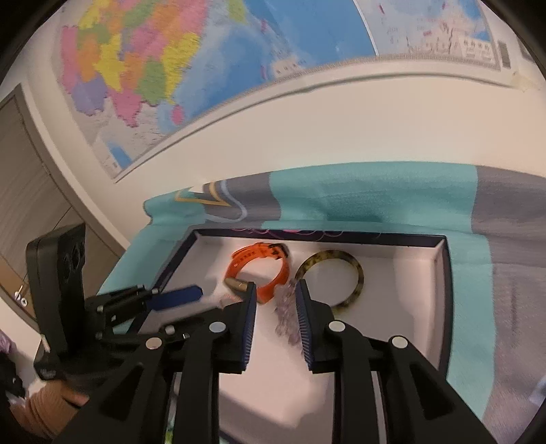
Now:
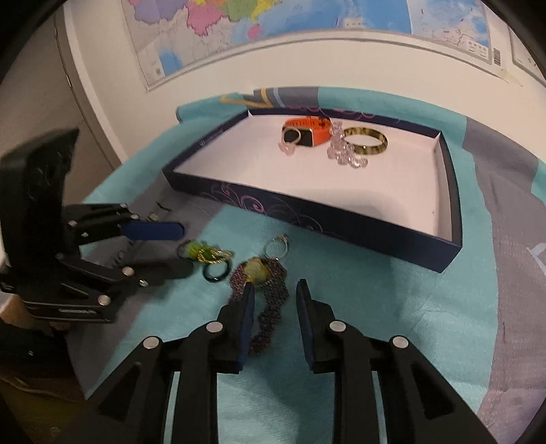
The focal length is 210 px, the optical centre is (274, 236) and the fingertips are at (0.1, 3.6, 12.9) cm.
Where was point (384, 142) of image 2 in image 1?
[359, 278]
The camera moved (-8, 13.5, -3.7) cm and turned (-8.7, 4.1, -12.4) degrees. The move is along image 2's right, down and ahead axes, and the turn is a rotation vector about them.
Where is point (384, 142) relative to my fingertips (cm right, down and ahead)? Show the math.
In image 1: (359, 278)
Lens distortion: too large to triangulate
Depth ≈ 19.8 cm
Right of the camera ≈ 12.6 cm
Down from the camera ≈ -10.8 cm
From the fingertips = (right, down, depth) − fingertips = (12.6, -10.8, 19.8) − (0.1, 3.6, 12.9) = (12.5, -14.4, 6.9) cm
Between the fingers? no
